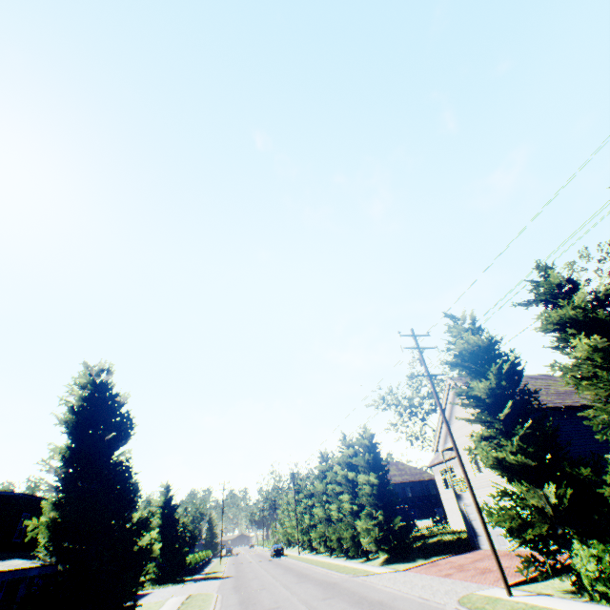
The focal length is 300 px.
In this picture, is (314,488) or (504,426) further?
(314,488)

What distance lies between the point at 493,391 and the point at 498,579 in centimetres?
891

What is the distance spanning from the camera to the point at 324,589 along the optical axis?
1803 centimetres

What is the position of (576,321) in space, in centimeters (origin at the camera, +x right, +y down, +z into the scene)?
(977, 60, 1098)

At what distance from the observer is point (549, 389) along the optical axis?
2273 centimetres

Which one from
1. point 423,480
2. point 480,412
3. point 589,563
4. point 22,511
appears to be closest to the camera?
point 589,563

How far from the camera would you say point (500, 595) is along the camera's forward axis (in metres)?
11.8

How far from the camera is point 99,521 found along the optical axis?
677 inches

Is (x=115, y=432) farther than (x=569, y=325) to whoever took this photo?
Yes

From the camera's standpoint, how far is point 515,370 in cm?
1493

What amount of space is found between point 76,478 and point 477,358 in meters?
24.5

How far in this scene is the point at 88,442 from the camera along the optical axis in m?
19.1

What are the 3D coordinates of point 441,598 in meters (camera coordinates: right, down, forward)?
(5.72, 12.26, 12.76)

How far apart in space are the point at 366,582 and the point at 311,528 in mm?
35120

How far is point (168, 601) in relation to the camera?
2048cm

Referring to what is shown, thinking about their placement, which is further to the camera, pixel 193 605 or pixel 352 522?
pixel 352 522

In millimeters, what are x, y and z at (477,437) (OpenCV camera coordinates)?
(8291, 6327, 14617)

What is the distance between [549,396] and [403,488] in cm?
4605

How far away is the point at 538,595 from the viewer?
11.2 m

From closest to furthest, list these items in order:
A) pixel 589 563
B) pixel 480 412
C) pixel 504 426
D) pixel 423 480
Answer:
pixel 589 563 → pixel 504 426 → pixel 480 412 → pixel 423 480

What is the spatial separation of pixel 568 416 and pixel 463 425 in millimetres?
6718

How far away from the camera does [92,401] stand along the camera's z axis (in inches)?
791

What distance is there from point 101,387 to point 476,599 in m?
23.9
